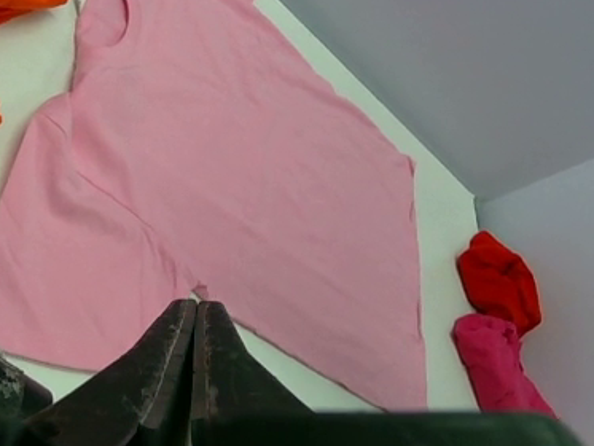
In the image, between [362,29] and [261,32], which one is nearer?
[261,32]

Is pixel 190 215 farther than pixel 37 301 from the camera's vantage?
Yes

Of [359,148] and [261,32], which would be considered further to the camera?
[359,148]

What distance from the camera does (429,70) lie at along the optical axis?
104.7 centimetres

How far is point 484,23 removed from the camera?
0.970 m

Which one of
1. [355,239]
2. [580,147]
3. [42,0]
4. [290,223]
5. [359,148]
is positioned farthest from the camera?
[580,147]

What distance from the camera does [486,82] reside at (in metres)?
1.060

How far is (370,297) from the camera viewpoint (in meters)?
0.799

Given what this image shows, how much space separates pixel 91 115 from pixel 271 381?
48.6 centimetres

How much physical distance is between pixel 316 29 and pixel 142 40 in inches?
16.60

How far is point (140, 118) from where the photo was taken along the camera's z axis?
1.922 ft

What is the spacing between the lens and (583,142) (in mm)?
1158

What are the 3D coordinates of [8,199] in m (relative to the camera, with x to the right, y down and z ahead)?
(-0.213, -0.017, 0.440)

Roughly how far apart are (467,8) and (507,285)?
429mm

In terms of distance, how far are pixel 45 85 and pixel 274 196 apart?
29.1cm

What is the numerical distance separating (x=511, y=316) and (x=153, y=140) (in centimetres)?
67.2

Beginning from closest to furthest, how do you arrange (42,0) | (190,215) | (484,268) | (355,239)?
(42,0) → (190,215) → (355,239) → (484,268)

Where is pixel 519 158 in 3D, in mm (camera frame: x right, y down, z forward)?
(406, -118, 1201)

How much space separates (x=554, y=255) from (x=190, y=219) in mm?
790

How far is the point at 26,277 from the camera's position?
0.433m

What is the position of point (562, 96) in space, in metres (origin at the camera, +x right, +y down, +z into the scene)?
(0.431, -0.206, 1.074)

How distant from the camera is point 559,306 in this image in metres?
1.097

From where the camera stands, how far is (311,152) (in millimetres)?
821
